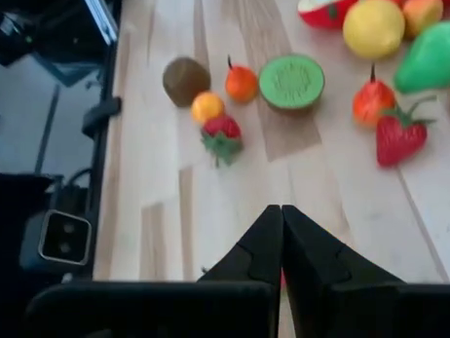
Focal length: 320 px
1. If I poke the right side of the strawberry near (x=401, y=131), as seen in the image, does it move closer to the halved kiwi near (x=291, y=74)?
Yes.
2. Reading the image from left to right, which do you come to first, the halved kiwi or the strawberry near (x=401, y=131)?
The halved kiwi.
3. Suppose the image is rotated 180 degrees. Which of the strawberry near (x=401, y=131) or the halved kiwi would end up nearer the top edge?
The strawberry.
